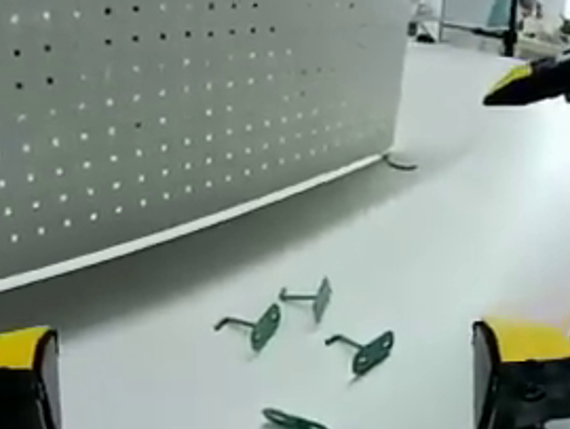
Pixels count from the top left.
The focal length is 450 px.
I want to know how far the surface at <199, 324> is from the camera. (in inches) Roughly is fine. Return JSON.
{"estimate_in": 14}
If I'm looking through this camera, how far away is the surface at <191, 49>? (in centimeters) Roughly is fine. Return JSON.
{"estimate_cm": 38}
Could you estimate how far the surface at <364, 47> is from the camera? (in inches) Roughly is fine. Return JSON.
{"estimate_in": 21}
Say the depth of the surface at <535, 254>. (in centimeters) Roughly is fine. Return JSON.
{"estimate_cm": 46}
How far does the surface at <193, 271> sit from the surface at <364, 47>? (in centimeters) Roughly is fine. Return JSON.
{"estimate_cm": 35}
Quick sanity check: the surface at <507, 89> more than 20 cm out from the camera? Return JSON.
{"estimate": true}
